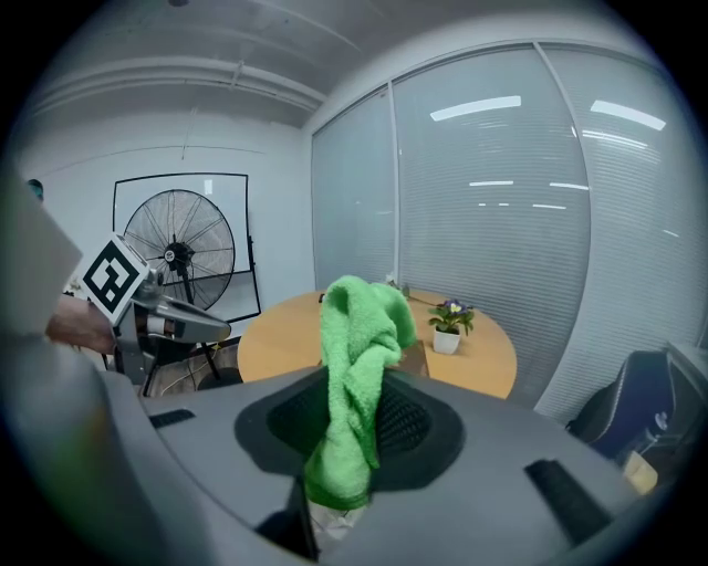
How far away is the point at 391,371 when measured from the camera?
8.8 cm

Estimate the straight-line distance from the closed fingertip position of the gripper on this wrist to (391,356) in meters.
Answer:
0.03

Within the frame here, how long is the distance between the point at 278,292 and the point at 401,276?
127.9 cm

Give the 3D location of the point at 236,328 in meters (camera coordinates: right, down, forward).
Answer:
(-1.281, 0.485, 1.527)

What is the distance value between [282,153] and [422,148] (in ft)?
5.01

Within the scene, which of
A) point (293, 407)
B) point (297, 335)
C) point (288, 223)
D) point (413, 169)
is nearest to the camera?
point (293, 407)

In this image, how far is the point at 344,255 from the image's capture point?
148.3 centimetres

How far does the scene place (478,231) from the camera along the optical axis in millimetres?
755

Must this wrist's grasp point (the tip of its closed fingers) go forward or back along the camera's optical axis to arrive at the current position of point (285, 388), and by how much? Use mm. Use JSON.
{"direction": "back", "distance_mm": 36}

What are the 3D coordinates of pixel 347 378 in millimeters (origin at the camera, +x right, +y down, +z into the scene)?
(-5, 53, 85)

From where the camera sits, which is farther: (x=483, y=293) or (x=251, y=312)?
(x=251, y=312)

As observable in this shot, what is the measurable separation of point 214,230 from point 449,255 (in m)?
1.49

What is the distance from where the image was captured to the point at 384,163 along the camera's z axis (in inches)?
41.58

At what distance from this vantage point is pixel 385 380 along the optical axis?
8.0 centimetres

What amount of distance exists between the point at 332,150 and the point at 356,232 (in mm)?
940

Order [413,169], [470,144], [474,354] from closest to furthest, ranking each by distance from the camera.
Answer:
[474,354] → [470,144] → [413,169]

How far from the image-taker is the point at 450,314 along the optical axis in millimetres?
376

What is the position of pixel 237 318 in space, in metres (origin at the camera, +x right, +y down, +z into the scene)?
(-1.171, 0.350, 1.425)

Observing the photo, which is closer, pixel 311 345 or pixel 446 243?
pixel 311 345

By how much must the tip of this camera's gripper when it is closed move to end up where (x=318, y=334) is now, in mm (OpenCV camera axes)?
(-117, 113, 416)

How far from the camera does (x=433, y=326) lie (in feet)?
1.83

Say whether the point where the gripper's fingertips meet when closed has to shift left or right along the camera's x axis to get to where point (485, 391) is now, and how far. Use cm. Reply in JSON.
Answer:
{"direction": "right", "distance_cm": 27.9}

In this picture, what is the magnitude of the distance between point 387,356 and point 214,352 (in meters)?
2.07

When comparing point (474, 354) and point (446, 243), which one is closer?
point (474, 354)

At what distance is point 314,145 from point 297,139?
0.811 feet

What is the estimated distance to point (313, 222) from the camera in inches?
69.88

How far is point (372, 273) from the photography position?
1289 mm
